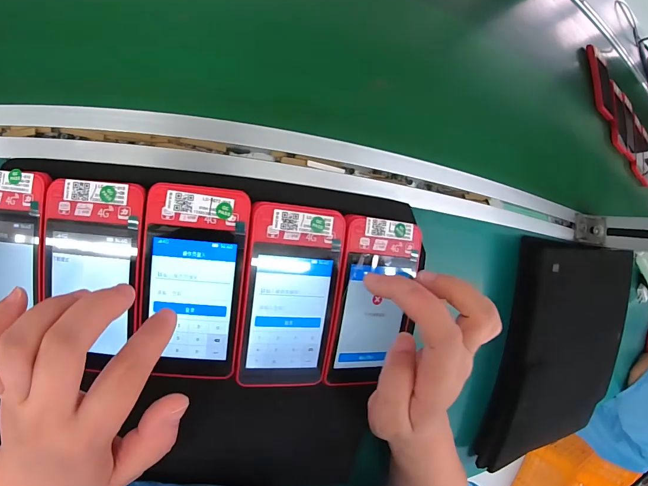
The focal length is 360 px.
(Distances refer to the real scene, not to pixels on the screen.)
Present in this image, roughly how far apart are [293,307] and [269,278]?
2.5cm

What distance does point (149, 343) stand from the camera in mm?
149

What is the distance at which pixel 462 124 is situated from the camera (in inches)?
22.27

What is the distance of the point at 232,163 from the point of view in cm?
23.1

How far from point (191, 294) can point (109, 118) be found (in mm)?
134

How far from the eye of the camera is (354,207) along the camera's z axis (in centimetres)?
25.2

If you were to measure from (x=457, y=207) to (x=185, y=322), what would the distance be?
0.244 metres

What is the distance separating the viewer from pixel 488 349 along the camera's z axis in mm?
349

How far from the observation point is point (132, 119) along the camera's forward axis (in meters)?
0.211

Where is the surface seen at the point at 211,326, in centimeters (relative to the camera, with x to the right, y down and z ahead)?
(-6.6, 5.1, 20.8)

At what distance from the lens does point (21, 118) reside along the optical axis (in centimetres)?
17.6

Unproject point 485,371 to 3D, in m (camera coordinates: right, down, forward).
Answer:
(0.181, 0.135, 0.349)

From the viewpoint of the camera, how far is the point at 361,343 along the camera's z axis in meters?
0.248

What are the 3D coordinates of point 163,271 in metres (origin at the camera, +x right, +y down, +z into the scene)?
(-0.092, 0.017, 0.194)

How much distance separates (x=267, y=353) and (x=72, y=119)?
0.680ft

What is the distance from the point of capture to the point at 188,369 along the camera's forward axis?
0.675ft
